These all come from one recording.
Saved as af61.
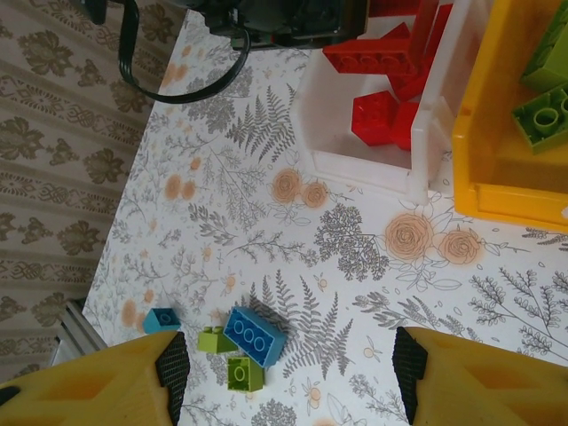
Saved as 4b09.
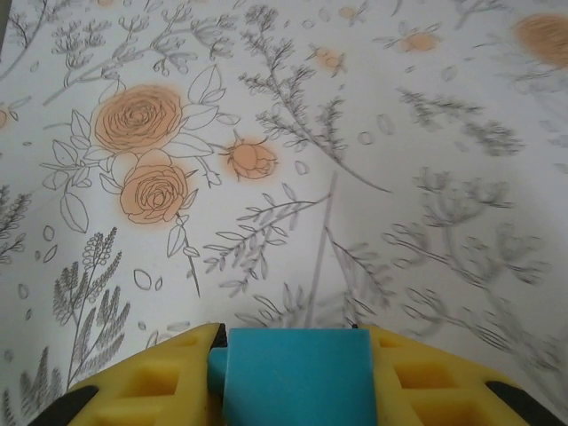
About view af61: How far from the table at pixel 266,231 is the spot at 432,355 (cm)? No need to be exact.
32 cm

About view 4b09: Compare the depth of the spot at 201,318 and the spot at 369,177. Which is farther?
the spot at 369,177

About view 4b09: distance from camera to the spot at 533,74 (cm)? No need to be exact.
16 cm

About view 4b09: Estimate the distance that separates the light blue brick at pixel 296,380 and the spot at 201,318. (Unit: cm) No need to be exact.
5 cm

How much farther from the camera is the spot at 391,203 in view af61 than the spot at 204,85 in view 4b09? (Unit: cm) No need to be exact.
15 cm

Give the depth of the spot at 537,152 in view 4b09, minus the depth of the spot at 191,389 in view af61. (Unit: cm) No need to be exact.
-27 cm

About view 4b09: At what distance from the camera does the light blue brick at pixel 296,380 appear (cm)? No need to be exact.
7 cm

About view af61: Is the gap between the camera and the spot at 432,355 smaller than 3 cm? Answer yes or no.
no

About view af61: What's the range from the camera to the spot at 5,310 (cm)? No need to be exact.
58 cm

